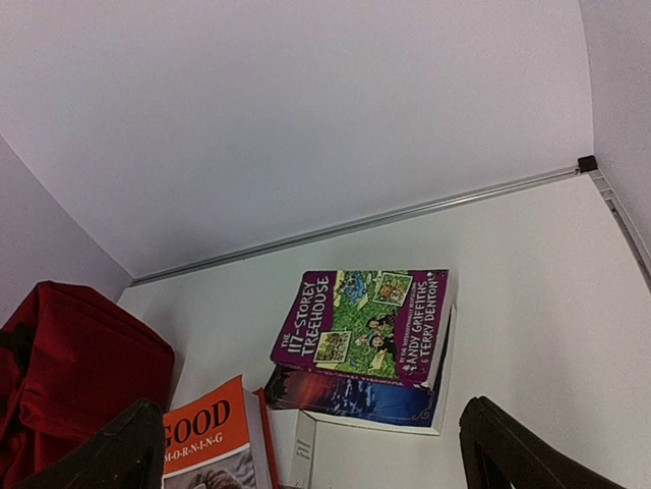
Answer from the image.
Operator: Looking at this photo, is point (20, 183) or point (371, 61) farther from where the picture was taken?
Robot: point (20, 183)
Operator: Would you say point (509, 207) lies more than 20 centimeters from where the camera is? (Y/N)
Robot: Y
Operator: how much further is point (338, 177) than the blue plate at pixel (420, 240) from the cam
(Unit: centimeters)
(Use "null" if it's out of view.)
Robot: null
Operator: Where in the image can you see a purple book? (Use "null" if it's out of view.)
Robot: (366, 326)
